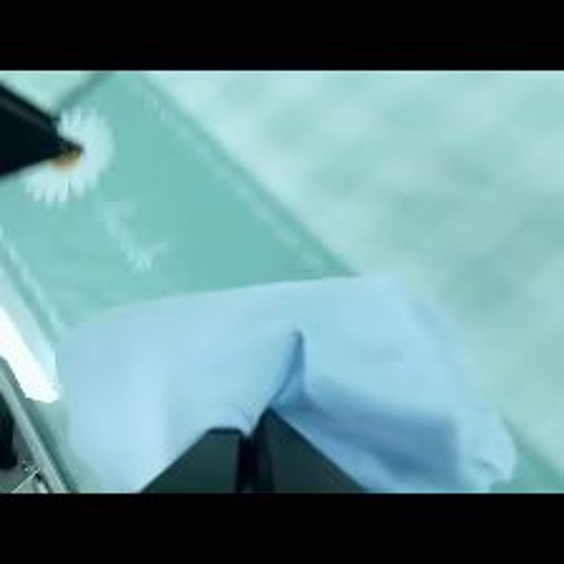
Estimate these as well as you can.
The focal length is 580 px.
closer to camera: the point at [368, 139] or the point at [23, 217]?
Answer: The point at [368, 139]
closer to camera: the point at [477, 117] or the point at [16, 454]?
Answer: The point at [477, 117]
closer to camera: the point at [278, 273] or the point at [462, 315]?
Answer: The point at [462, 315]
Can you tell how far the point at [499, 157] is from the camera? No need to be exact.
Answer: 0.46 metres
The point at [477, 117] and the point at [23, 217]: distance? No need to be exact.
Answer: 0.48 metres
